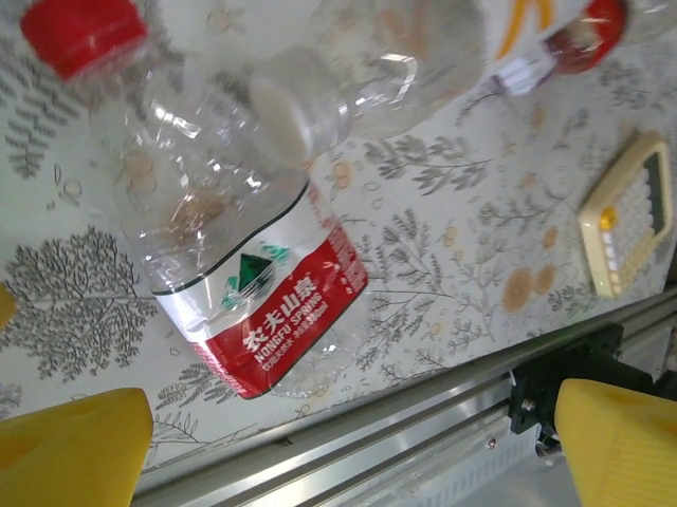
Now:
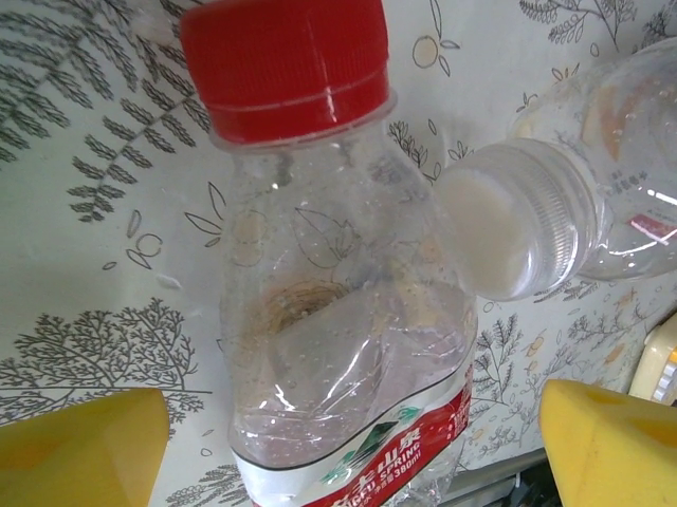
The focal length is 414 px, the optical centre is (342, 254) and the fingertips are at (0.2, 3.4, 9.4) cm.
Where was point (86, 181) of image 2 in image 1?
[17, 150]
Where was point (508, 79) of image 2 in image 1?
[296, 23]
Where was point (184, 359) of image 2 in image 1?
[128, 272]
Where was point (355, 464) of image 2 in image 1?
[249, 295]
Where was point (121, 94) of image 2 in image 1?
[20, 92]
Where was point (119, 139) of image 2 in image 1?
[29, 120]
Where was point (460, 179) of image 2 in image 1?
[255, 88]
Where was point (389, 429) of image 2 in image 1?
[267, 267]
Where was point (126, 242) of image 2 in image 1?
[56, 188]
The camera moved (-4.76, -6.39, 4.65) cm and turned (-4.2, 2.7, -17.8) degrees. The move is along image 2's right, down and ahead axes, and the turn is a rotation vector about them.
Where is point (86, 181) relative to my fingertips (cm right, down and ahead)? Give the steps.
Same point in image 1: (17, 150)
Lens distortion: small
Without the rotation = (17, 150) rotated by (4.2, -2.7, 17.8) degrees = (30, 8)
Shift in y = 8 - 181 = -173 px
Pixels from centre = 8 - 254 = -246 px
Depth = (focal length * move down - pixels from centre * move ahead) / shift = (414 * (-6.39) - (-246) * 4.65) / (-173) = (-2645.46 - (-1143.9)) / (-173) = -1501.56 / (-173) = 8.7 cm
Right of the camera = (x - centre x) * depth / focal length = (86 - 342) * 8.7 / 414 = -5.4 cm
Down from the camera = (y - centre y) * depth / focal length = (181 - 254) * 8.7 / 414 = -1.5 cm
From the fingertips = (right, down, depth) - fingertips = (-5.4, -1.5, 8.7) - (0.2, 3.4, 9.4) = (-5.6, -4.9, -0.7) cm
Is that point where the fingertips would close? no
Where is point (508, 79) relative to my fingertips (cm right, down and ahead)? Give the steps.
Same point in image 1: (296, 23)
Lens distortion: small
Without the rotation = (296, 23) rotated by (4.2, -2.7, 17.8) degrees = (355, -25)
Shift in x = 355 - 508 = -153 px
Pixels from centre = 355 - 342 = 13 px
Depth = (focal length * move right - pixels from centre * move ahead) / shift = (414 * (-4.76) - 13 * 4.65) / (-153) = (-1970.64 - 60.45) / (-153) = -2031.09 / (-153) = 13.3 cm
Right of the camera = (x - centre x) * depth / focal length = (508 - 342) * 13.3 / 414 = 5.3 cm
Down from the camera = (y - centre y) * depth / focal length = (79 - 254) * 13.3 / 414 = -5.6 cm
From the fingertips = (right, down, depth) - fingertips = (5.3, -5.6, 13.3) - (0.2, 3.4, 9.4) = (5.1, -9.0, 3.9) cm
Is that point where the fingertips would close? no
